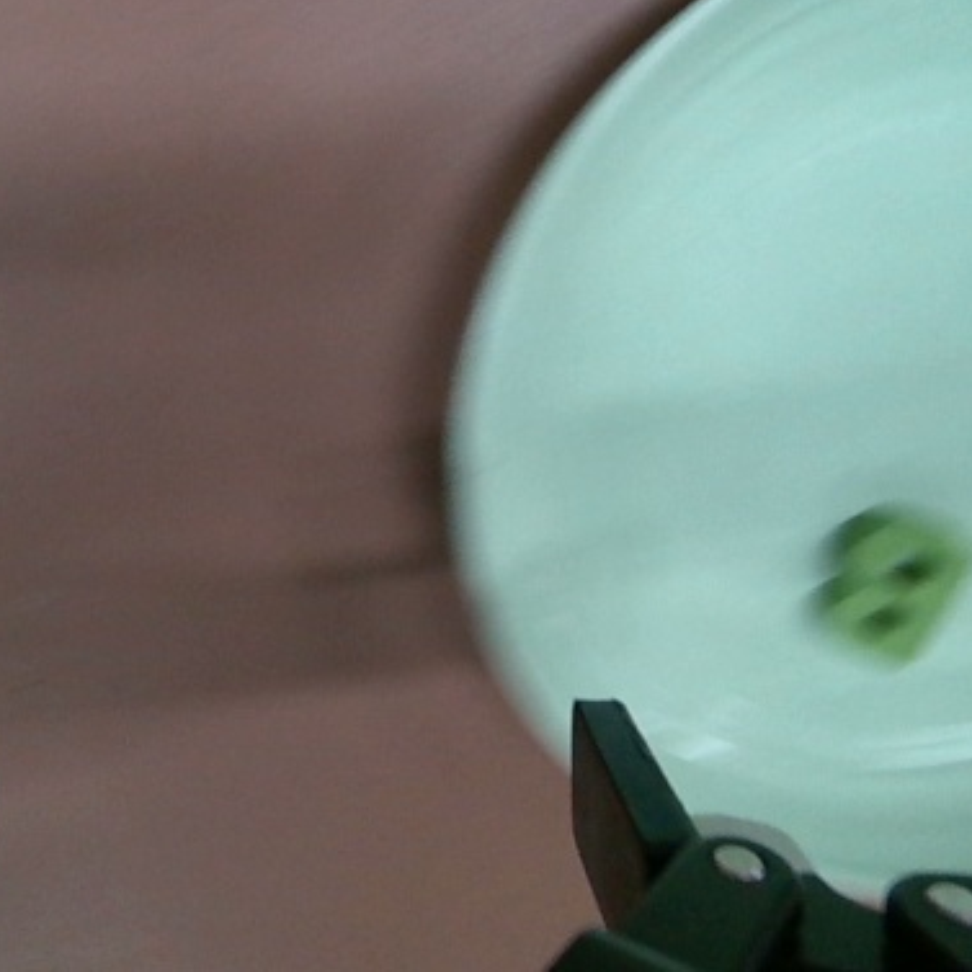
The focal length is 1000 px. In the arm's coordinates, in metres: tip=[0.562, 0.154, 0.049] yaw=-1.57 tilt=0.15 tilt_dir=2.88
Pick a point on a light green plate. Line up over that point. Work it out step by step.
Light green plate: at (797, 274)
Where the gripper would land: (300, 571)
Error right in the image ≈ 0.097 m
Error up in the image ≈ 0.066 m
Image right, in the arm's axes = (cos(yaw), sin(yaw)) = (cos(-1.57), sin(-1.57)) = (0.001, -1.000)
Image up, in the arm's axes = (-sin(yaw), cos(yaw)) = (1.000, 0.001)
Move = error right × image right + error up × image up = 0.097 × (0.001, -1.000) + 0.066 × (1.000, 0.001) = (0.066, -0.097) m
New position = tip + move = (0.562, 0.154) + (0.066, -0.097) = (0.628, 0.057) m
Distance to move = √(0.066² + (-0.097)²) = 0.117 m
Lined up before moving (within 0.02 m)? 0.117 ≥ 0.02, so no
